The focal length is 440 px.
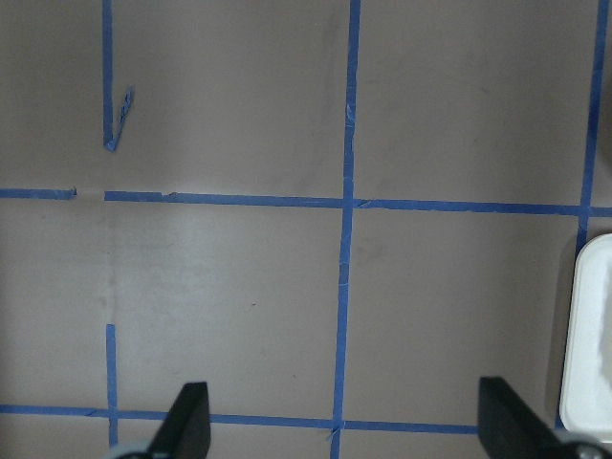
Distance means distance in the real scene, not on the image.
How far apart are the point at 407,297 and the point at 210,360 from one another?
22.0 cm

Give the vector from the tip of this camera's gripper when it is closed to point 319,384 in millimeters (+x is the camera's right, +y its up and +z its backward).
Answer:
(1, -109, -317)

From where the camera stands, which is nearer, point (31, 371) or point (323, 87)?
point (323, 87)

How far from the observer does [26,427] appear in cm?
49.4

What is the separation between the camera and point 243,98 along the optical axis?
0.44m

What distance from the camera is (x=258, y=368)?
47.7 cm

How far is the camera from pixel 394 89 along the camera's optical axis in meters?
0.44

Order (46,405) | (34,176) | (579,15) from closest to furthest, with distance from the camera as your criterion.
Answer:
(579,15) → (34,176) → (46,405)

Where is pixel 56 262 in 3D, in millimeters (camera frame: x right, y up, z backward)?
(-264, -35, -468)

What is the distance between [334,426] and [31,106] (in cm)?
46.0

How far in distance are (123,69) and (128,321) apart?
0.852 ft

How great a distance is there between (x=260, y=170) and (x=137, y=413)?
11.77 inches

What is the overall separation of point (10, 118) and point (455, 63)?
450 millimetres

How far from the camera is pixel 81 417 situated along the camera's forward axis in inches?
19.29

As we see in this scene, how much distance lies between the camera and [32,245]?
466 millimetres

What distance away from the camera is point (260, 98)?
17.37 inches

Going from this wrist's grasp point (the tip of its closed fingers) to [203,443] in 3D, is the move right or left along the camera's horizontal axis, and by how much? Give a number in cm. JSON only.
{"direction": "left", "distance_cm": 4.4}

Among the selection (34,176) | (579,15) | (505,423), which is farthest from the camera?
(34,176)

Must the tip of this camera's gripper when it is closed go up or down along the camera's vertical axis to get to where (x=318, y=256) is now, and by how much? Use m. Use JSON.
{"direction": "up", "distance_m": 0.029}

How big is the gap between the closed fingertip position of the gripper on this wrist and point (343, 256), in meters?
0.30

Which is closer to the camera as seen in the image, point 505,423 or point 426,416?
point 505,423

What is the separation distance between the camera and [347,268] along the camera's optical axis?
0.46 m

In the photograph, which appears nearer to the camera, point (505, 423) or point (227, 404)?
point (505, 423)

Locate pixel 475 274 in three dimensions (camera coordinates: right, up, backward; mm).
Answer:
(173, -47, -458)

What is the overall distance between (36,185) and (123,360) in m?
0.20

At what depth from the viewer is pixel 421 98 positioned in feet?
1.43

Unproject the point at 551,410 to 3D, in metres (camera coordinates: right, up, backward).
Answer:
(0.260, -0.194, -0.474)
